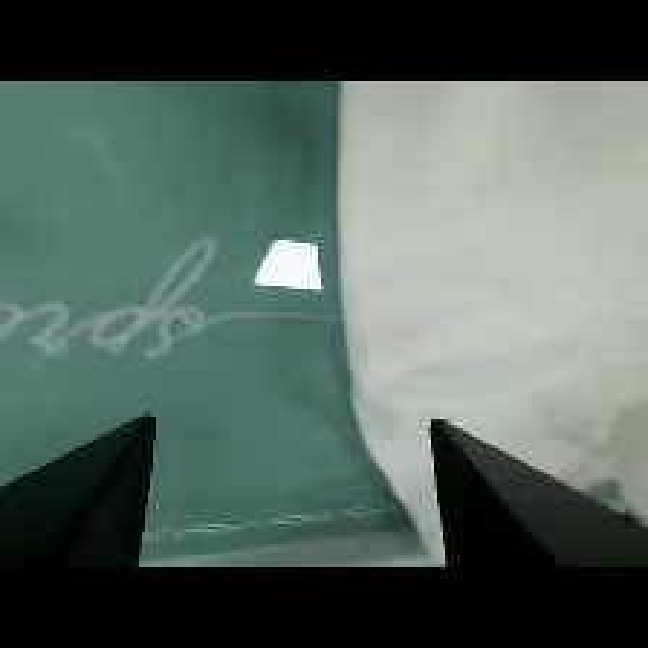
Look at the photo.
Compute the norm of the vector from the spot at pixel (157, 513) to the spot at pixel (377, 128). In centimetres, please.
17.8 centimetres
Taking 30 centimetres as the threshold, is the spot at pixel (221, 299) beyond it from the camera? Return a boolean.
false
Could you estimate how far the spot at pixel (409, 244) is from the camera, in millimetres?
222 millimetres
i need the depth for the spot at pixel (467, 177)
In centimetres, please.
21.0 centimetres
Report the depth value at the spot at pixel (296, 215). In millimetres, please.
201 millimetres
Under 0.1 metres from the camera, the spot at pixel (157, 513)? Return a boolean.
false
